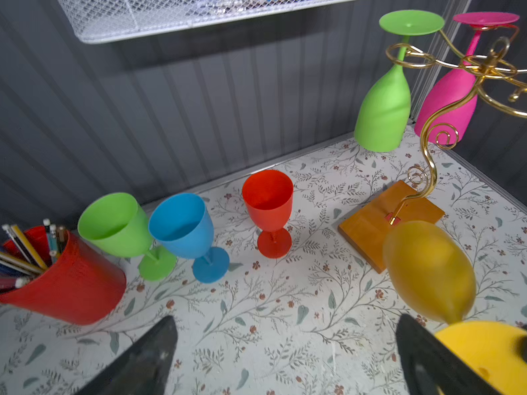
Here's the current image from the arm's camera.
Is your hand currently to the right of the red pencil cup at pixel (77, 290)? yes
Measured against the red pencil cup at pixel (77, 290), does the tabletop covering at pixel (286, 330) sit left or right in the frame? right
